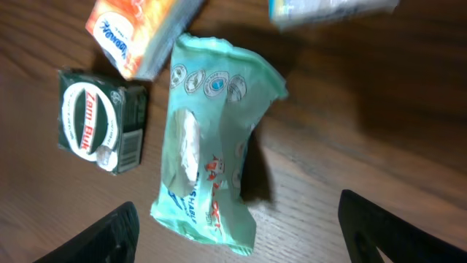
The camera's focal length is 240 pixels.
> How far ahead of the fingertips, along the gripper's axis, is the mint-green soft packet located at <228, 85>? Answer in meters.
About 0.037 m
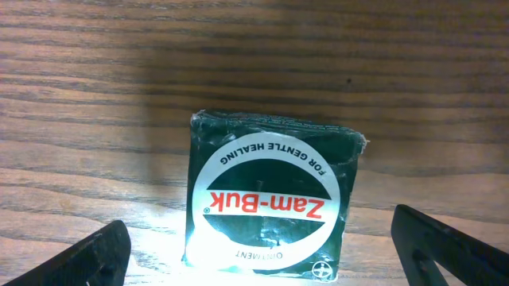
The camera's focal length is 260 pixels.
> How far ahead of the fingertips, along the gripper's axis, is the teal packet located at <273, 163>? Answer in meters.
About 0.010 m
